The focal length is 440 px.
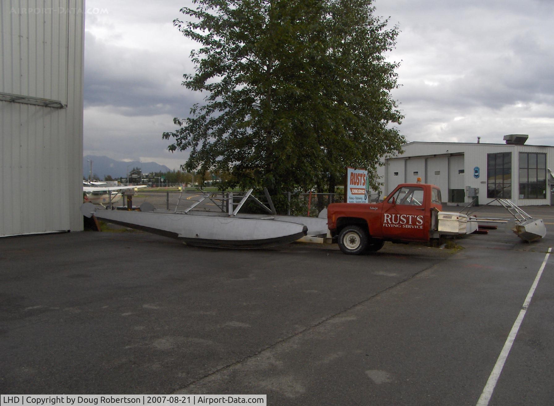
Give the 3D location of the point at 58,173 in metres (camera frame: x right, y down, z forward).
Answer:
(-7.69, -1.03, 15.54)

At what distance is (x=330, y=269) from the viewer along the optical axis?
9656mm

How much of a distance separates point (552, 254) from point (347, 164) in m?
7.99

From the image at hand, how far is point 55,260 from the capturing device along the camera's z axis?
1016 cm

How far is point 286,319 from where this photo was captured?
5.84 metres

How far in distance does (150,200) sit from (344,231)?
10.9 metres

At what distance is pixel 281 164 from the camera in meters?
15.7

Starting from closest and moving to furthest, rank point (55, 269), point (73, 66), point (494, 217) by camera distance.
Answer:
point (55, 269)
point (73, 66)
point (494, 217)

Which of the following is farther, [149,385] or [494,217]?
[494,217]

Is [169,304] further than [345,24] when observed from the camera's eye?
No

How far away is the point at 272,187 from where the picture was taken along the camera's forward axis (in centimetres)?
1622

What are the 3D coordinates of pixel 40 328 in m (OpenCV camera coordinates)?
(-2.86, 1.51, 5.33)

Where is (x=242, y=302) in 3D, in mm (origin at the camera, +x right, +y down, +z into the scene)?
(-527, 1505, 6688)

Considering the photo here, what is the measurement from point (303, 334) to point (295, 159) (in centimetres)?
1086

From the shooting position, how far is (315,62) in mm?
16125

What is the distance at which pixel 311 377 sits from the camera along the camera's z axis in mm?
4047

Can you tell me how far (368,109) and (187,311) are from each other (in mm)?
14994

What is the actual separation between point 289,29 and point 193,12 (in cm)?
394

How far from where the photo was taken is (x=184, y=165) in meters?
16.9

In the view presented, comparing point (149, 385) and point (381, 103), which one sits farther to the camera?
point (381, 103)

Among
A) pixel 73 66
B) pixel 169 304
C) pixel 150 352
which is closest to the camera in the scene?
pixel 150 352

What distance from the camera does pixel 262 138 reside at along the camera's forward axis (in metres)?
16.6

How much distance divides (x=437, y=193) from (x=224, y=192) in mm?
6867
